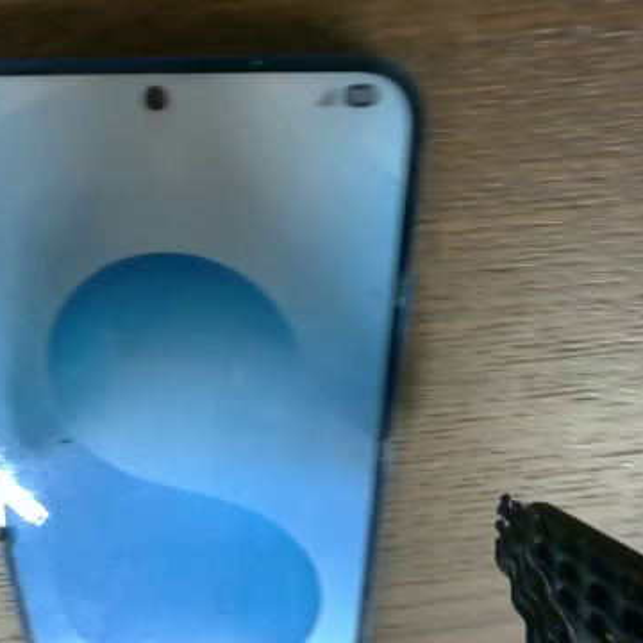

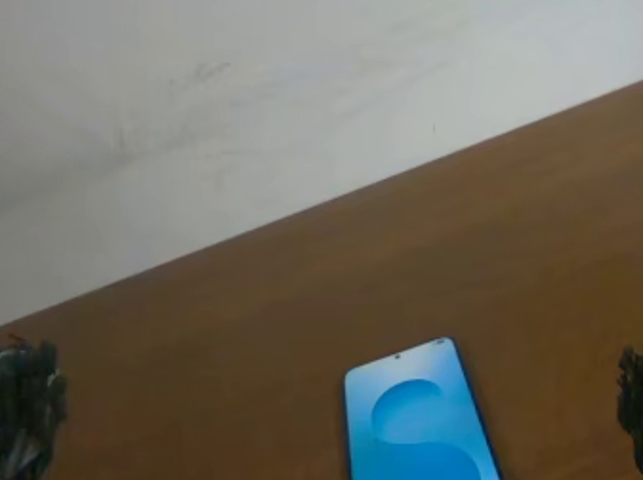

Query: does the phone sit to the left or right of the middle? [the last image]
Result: right
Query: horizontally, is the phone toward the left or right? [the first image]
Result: left
